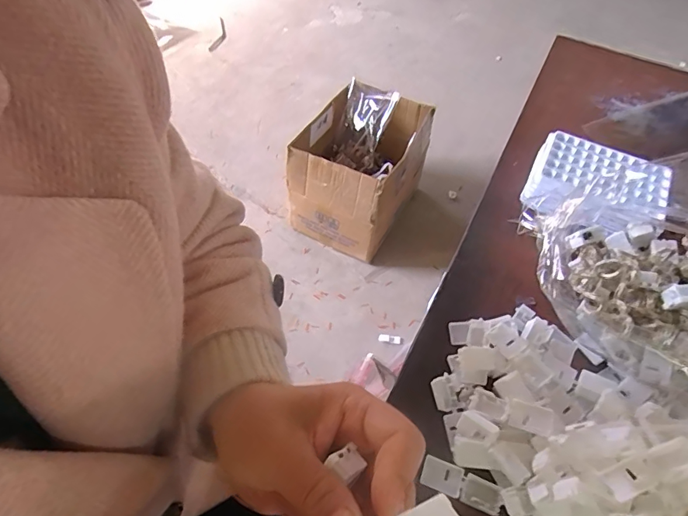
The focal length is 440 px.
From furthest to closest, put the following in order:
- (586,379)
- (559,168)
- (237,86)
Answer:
(237,86), (559,168), (586,379)

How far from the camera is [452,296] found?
0.401 metres

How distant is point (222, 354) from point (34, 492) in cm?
11.2

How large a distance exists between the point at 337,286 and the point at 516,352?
3.015 ft

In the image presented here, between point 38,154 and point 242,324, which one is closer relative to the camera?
point 38,154

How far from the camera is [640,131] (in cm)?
56.4

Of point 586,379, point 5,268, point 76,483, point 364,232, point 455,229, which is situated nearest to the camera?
point 5,268

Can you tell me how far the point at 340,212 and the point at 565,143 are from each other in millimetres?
735

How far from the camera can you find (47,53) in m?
0.196

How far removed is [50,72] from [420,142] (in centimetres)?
113.2

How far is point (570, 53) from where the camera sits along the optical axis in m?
0.656

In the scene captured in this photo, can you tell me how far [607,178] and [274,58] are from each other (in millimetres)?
1764

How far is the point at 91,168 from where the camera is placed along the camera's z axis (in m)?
0.219

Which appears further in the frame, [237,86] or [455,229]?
[237,86]

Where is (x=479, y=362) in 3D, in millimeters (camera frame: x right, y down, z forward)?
(106, 82, 346)

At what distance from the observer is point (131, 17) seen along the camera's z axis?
0.749ft

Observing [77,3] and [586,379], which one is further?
[586,379]

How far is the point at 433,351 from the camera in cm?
37.2

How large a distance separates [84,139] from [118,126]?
17 mm

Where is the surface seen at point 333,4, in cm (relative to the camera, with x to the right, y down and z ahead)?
(-5.0, -124.6, 217.5)

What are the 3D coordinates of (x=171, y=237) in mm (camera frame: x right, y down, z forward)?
(-97, -11, 249)

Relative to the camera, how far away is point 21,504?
0.567 feet

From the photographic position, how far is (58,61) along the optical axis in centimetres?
19.9
